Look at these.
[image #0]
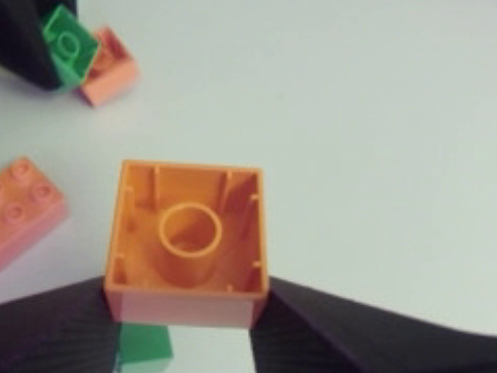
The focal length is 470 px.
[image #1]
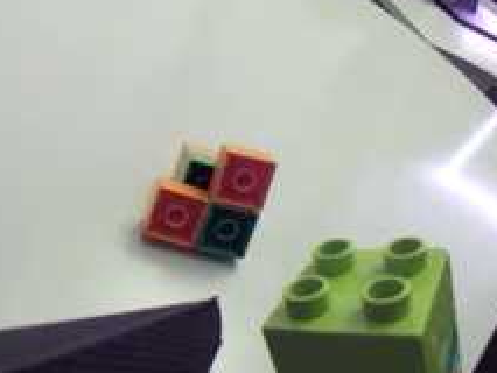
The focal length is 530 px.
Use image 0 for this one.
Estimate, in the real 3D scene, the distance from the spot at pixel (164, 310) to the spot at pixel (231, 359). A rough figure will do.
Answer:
11 centimeters
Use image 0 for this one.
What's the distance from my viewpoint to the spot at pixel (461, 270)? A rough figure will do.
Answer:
26 centimeters
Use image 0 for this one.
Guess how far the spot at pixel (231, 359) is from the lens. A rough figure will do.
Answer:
20 centimeters
